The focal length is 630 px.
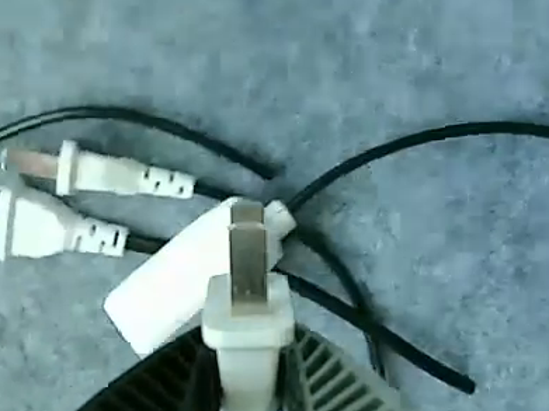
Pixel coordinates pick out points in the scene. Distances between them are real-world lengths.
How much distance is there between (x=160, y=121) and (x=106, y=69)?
0.021 metres

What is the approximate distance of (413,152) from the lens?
0.188 meters

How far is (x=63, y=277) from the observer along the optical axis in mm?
207

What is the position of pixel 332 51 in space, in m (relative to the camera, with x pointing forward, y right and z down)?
(0.178, 0.016, -0.042)

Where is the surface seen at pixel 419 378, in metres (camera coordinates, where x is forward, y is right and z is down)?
(0.218, 0.050, 0.060)

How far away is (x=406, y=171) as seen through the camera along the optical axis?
191 mm

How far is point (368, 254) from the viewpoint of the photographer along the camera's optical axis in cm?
20.1

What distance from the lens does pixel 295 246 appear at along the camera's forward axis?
20.1cm

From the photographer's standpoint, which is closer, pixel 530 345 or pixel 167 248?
pixel 167 248

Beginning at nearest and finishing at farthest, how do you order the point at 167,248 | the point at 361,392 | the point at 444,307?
the point at 361,392 < the point at 167,248 < the point at 444,307

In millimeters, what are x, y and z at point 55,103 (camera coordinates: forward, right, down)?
(186, -63, -30)

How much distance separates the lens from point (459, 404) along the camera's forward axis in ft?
0.725

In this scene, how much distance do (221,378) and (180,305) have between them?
0.055m

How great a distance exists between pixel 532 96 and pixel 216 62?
8.9cm

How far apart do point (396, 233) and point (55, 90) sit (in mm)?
110

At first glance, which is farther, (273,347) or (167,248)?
(167,248)

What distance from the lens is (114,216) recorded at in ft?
0.652

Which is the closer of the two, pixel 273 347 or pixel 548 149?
pixel 273 347

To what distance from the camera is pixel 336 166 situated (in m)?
0.187

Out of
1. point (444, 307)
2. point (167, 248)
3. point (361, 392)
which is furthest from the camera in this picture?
point (444, 307)

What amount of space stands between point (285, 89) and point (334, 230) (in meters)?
0.047

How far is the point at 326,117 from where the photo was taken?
185 mm
